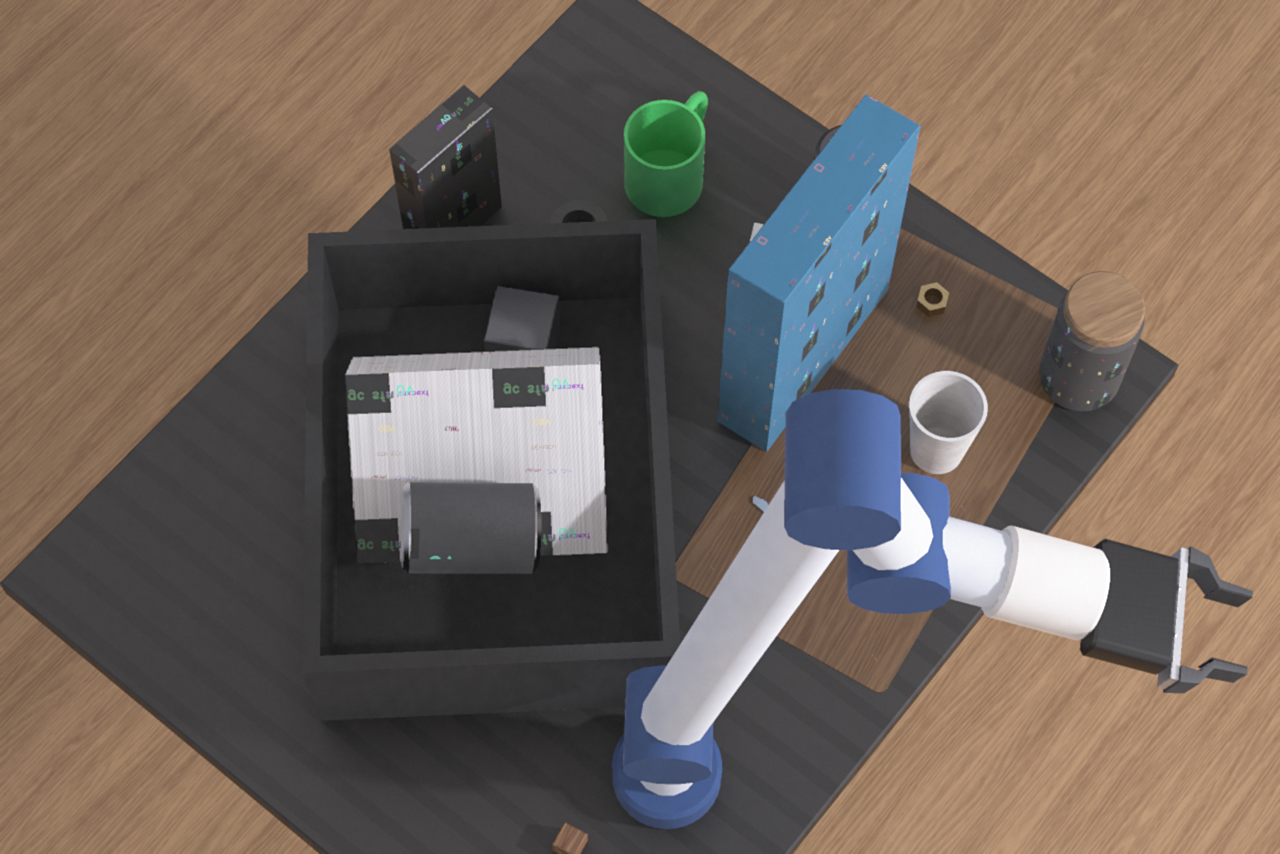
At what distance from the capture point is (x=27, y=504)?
3030 mm

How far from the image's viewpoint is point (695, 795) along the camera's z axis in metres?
1.970

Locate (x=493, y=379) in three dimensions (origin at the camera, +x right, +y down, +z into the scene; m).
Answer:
(-0.120, -0.039, 1.998)

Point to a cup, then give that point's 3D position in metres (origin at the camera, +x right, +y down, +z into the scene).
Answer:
[944,420], at (0.267, -0.006, 2.132)

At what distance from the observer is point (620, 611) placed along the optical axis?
6.798ft

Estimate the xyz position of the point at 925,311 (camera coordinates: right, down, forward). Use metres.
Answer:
(0.257, -0.104, 2.192)

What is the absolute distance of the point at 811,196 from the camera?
1926 mm

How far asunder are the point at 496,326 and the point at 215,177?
121.5 cm

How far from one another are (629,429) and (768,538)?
0.644 metres

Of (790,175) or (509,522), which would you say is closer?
(509,522)

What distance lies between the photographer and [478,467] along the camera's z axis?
2014 millimetres

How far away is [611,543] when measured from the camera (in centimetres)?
209.9

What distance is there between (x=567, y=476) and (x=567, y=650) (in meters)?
0.161

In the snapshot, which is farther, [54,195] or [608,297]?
[54,195]

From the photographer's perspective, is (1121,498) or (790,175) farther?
(1121,498)

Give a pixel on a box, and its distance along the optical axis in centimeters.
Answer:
(814, 271), 191.5 centimeters

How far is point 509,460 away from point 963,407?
1.312 ft

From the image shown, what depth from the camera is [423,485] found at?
1.964 metres

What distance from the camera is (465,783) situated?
2.010m
